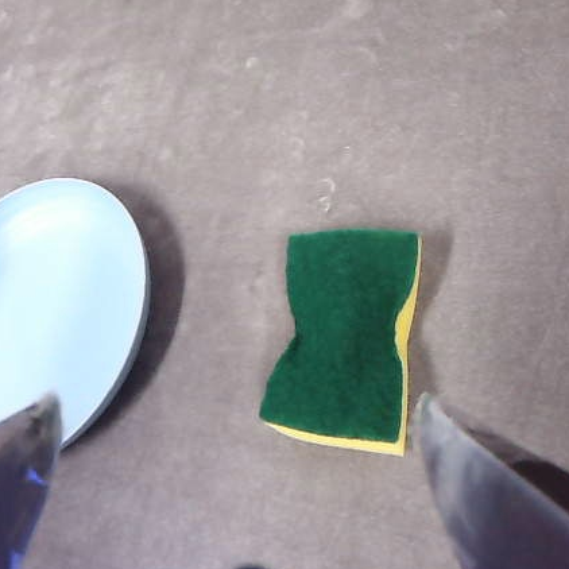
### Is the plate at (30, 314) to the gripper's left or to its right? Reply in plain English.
The side of the gripper that the plate at (30, 314) is on is the left.

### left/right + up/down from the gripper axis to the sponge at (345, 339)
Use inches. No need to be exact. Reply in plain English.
In the gripper frame, pointing the fingers straight at the sponge at (345, 339) calls for a shift of 2 in to the right and 2 in down.

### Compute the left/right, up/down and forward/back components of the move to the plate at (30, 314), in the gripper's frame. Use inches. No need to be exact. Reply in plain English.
Measured from the fingertips in the gripper frame, the plate at (30, 314) lies 6 in to the left, 4 in down and 11 in forward.

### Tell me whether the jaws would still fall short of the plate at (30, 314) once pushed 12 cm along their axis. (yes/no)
Yes

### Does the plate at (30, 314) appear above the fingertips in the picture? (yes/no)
Yes.

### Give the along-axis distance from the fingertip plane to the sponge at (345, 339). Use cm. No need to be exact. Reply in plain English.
Measured along the approach axis, the fingertips are short of the sponge at (345, 339) by 14 cm.

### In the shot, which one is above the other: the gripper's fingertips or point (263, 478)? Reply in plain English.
In the shot, the gripper's fingertips are above point (263, 478).

